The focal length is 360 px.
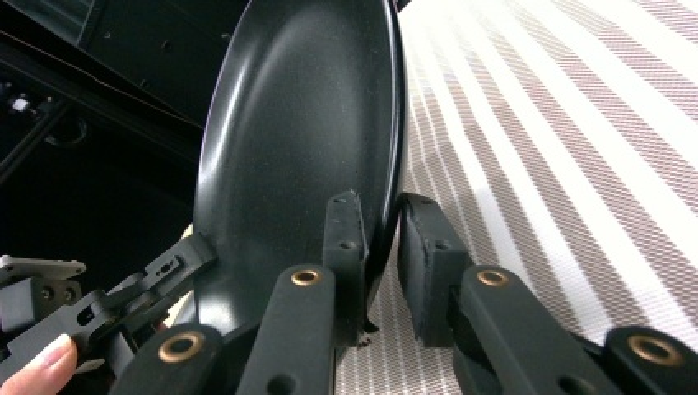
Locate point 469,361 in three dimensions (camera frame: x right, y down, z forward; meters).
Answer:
(0.024, 0.032, 0.070)

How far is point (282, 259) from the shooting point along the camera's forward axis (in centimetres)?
19.0

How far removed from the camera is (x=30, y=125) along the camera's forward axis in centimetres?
136.8

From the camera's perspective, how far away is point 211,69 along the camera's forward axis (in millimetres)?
1730

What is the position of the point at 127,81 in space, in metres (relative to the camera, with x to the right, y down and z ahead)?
(-0.948, -0.497, 1.526)

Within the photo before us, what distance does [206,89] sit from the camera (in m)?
1.75

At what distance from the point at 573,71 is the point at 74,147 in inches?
70.60

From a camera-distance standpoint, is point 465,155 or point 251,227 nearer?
point 251,227

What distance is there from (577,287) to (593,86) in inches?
4.57

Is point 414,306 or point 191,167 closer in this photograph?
point 414,306

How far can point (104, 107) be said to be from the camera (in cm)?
148.8

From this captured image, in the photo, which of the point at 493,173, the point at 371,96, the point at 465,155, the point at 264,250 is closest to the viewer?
the point at 371,96

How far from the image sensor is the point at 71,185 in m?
1.45

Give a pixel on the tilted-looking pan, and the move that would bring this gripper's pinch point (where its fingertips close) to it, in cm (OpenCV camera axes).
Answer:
(305, 124), offset (-3.3, -4.7, 8.8)

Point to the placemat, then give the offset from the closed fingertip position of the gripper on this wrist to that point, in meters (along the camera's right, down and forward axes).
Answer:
[534,124], offset (0.105, -0.051, 0.106)

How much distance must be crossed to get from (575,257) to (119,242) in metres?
1.76

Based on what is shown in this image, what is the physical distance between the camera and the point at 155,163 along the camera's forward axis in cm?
168.6

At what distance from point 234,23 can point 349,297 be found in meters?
1.92

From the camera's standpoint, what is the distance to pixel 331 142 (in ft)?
0.59
